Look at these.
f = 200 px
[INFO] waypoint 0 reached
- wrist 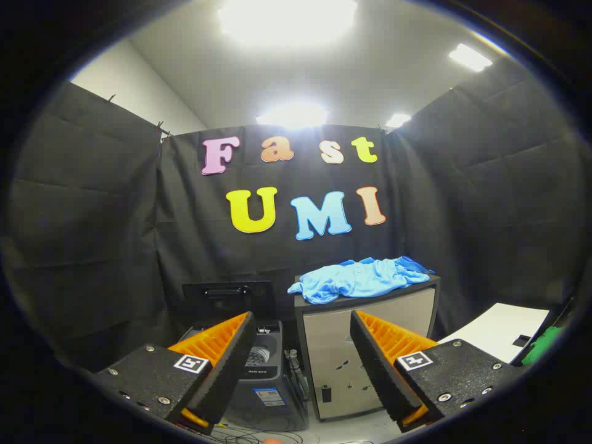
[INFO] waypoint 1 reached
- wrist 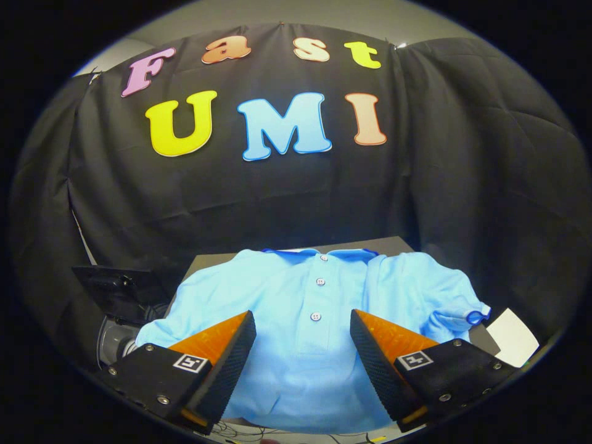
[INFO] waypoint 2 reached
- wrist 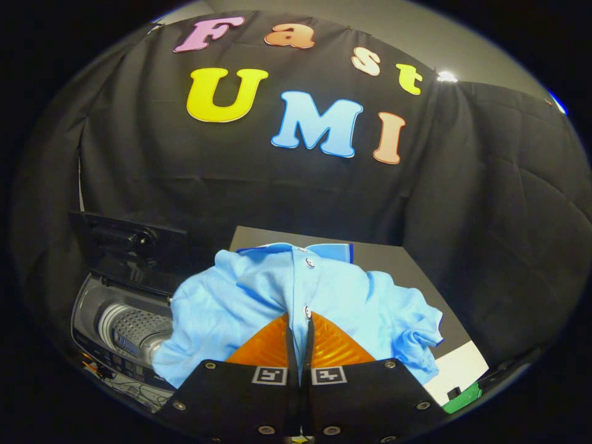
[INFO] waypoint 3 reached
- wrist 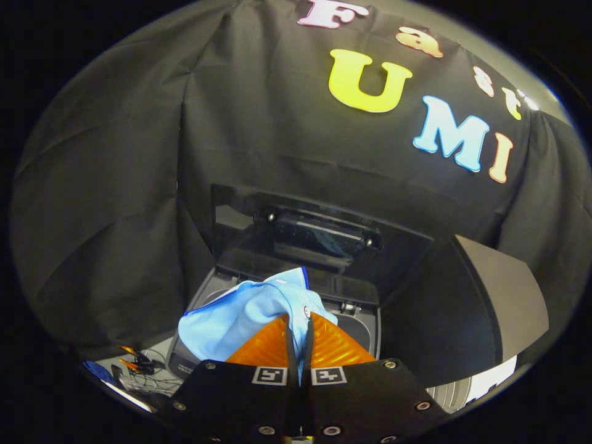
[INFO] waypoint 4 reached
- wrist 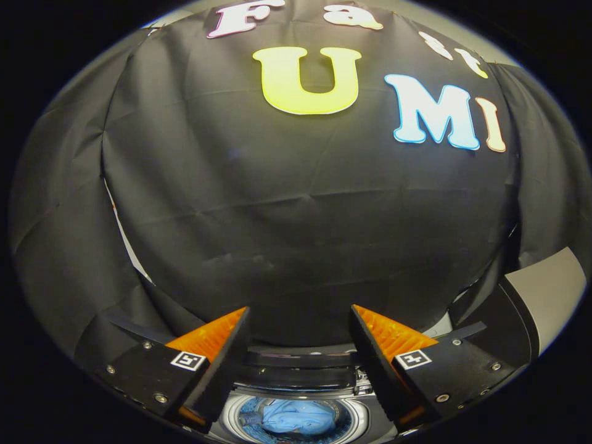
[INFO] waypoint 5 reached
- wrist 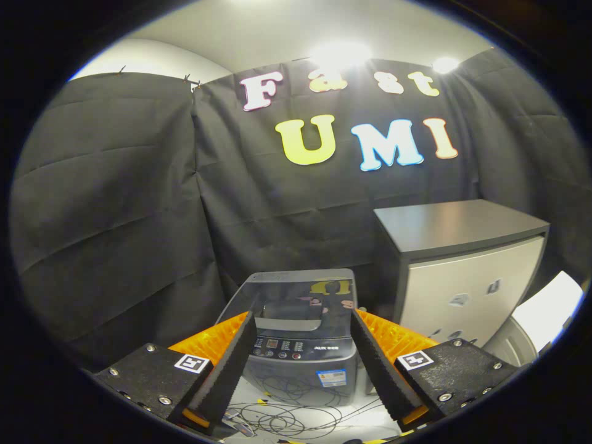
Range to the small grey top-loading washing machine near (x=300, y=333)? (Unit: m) 0.42 metres
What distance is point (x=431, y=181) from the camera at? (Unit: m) 0.90 metres
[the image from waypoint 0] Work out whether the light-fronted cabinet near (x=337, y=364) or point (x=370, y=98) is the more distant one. point (x=370, y=98)
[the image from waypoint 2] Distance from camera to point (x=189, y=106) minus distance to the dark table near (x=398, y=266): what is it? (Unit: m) 0.21 metres
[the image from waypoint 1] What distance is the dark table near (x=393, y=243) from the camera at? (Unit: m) 0.34 metres
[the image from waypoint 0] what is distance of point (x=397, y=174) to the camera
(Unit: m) 1.37 metres
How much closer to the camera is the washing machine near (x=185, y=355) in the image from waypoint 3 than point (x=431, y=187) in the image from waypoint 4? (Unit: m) 0.32 metres
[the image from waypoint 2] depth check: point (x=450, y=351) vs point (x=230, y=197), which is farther point (x=230, y=197)
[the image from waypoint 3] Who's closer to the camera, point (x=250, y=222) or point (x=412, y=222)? point (x=250, y=222)
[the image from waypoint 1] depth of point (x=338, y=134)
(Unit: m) 0.75 metres
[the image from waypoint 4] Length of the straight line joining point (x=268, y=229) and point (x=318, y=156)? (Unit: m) 0.28 metres
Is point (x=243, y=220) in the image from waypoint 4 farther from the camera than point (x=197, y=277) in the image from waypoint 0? nope
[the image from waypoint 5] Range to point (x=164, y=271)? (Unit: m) 0.73 metres
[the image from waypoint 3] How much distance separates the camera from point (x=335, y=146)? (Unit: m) 0.68 metres
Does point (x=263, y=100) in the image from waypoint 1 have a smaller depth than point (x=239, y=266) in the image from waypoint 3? nope
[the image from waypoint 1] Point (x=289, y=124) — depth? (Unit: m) 0.72 metres
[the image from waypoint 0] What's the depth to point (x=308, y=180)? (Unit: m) 1.33 metres
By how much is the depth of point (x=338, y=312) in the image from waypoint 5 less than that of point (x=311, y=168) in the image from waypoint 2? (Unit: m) 0.36 metres
